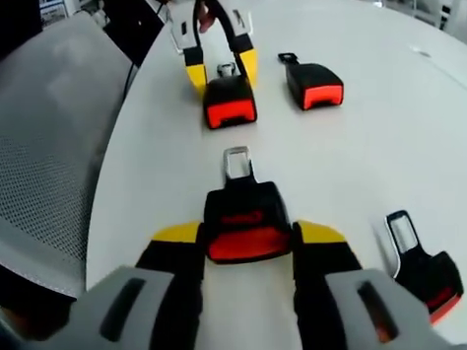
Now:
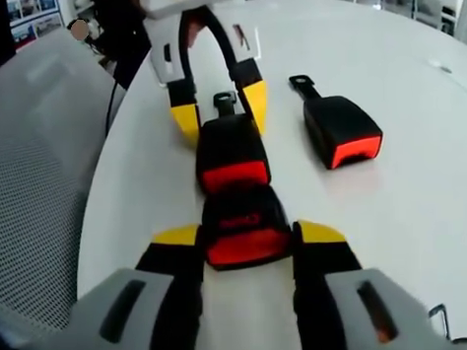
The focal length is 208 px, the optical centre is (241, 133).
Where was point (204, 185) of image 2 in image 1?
[209, 120]
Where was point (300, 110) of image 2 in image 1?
[284, 74]
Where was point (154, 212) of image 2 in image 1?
[166, 143]
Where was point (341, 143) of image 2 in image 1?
[310, 88]
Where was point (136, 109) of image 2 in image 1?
[149, 80]
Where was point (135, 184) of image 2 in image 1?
[151, 127]
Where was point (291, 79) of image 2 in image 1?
[279, 55]
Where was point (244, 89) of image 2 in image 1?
[241, 54]
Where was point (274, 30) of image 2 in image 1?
[270, 19]
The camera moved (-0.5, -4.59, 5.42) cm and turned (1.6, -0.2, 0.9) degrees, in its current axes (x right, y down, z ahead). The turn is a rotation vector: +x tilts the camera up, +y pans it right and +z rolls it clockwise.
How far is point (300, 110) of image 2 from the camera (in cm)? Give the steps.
Same point in image 1: (284, 74)
Lens distortion: small
With the camera's turn undone = (284, 74) rotated by (-1.6, 0.2, -0.9) degrees = (284, 80)
Disparity in y = 80 - 110 = -30 px
Pixels from centre = 80 - 133 = -53 px
Depth = (focal length * move down - pixels from centre * move ahead) / disparity = (208 * (-4.59) - (-53) * 5.42) / (-30) = (-954.72 - (-287.26)) / (-30) = -667.46 / (-30) = 22.2 cm
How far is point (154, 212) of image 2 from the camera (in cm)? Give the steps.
Same point in image 1: (166, 143)
Lens distortion: too large to triangulate
Estimated depth ≈ 14.7 cm
